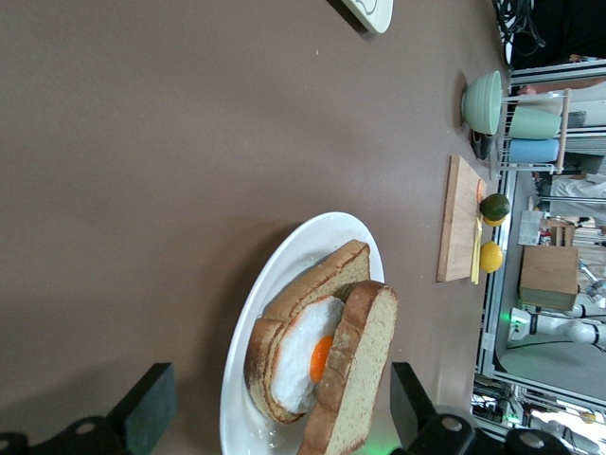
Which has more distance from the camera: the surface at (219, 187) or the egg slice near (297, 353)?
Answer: egg slice near (297, 353)
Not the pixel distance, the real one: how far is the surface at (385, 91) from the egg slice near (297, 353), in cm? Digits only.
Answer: 30.6
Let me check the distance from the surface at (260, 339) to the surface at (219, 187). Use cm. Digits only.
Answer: 10.4
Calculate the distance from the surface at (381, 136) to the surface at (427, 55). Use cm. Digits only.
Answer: 20.0
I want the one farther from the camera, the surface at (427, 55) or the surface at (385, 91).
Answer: surface at (427, 55)
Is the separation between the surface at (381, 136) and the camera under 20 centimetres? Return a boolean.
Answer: false
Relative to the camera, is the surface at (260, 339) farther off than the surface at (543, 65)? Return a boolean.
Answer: false
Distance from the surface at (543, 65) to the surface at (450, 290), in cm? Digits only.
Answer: 87.7
